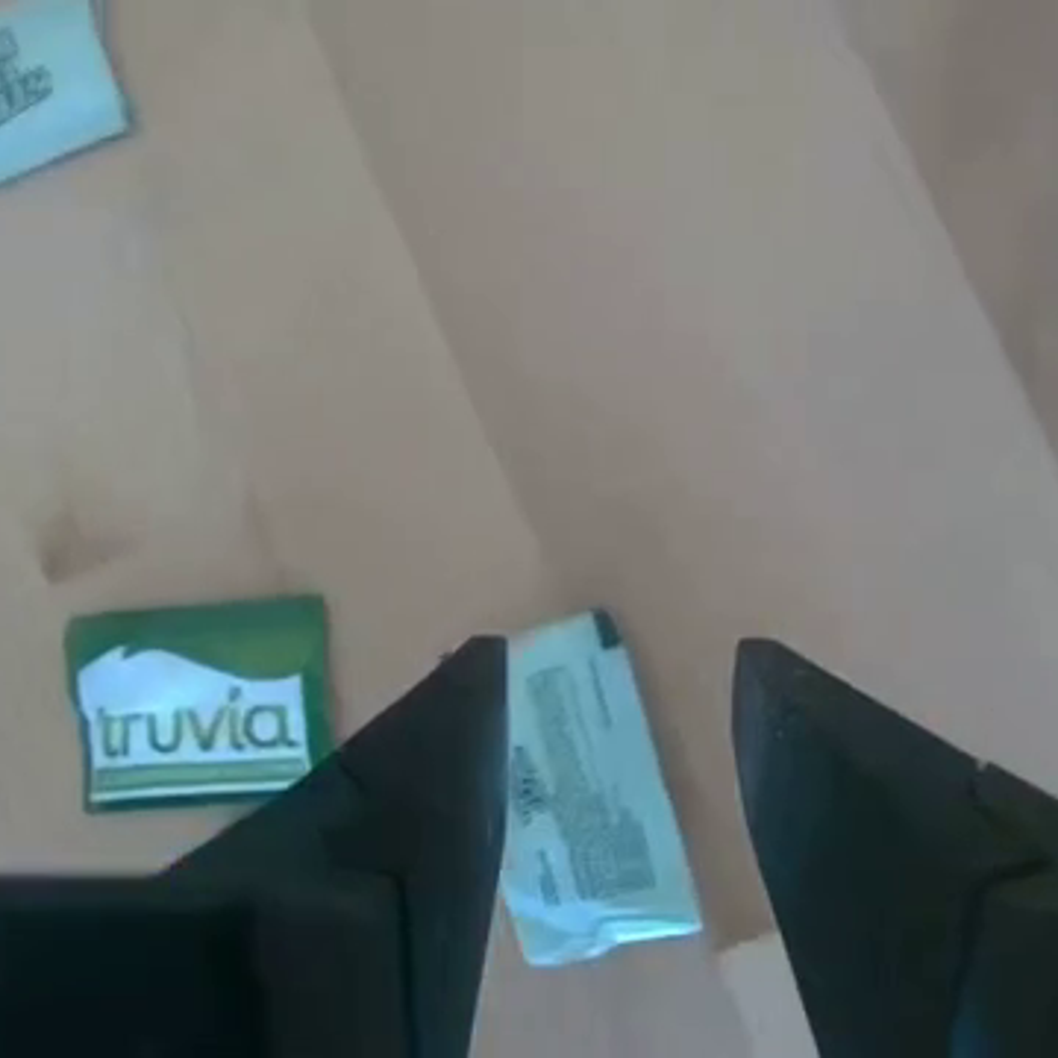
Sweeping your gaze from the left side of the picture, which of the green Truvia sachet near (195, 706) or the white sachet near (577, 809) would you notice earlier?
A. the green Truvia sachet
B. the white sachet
A
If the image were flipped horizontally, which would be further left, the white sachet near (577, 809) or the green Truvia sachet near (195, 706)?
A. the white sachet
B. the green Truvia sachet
A
